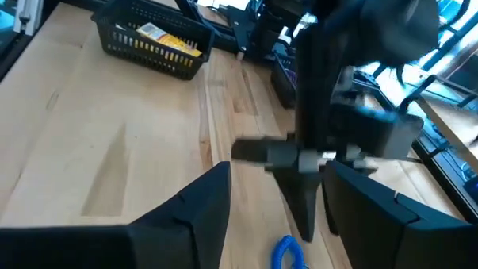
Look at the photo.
Prompt: Which direction, left or right, aligns the end effector with the basket located at x=129, y=11?
Response: left

Prompt: What's the approach distance from the fingertips to the basket located at x=129, y=11 in cm? Just the number.
Response: 35.7

Prompt: How far above or below the gripper's pointing line is the basket located at x=129, y=11 in the wrist camera image in cm?
Response: up: 8.4

